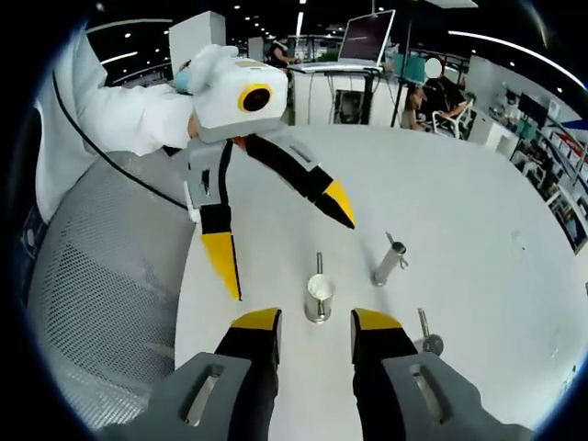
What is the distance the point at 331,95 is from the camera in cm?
162.6

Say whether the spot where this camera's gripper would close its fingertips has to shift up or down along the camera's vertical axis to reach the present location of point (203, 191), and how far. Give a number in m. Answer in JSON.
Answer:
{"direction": "up", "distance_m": 0.086}

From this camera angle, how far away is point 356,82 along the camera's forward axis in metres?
1.489

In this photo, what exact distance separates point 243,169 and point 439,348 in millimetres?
371

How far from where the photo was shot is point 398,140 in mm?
433

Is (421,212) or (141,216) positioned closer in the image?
(141,216)

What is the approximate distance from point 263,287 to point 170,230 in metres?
0.162

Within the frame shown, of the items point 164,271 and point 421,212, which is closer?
point 164,271

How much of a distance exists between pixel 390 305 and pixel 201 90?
10.05 inches

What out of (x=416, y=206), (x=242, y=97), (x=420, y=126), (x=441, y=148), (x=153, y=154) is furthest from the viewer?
(x=420, y=126)

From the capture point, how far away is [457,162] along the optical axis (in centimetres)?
38.6

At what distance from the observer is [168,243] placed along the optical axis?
223 mm

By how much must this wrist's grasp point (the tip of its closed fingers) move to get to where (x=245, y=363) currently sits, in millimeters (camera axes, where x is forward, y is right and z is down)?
(-68, -27, -10)

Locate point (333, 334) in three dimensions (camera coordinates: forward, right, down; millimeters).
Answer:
(157, 26, 100)

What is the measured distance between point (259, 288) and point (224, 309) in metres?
0.043

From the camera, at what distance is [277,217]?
25.5 centimetres

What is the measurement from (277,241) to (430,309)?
0.194 meters

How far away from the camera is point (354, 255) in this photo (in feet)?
0.703

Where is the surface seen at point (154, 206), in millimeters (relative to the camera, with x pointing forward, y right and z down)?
(207, -206, -26)

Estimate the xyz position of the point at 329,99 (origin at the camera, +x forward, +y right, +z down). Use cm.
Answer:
(166.8, 23.8, -126.4)

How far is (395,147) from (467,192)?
0.198 m

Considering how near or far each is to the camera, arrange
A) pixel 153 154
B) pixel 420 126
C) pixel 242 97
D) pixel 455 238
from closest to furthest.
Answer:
pixel 242 97, pixel 153 154, pixel 455 238, pixel 420 126

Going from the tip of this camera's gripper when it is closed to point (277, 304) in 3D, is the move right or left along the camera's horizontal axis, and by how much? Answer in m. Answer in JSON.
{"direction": "left", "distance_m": 0.032}

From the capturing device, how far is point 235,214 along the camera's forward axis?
26.0cm

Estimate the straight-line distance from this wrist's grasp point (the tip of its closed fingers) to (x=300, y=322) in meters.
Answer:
0.051

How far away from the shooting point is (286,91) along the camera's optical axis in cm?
12.5

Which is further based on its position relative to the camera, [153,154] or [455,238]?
[455,238]
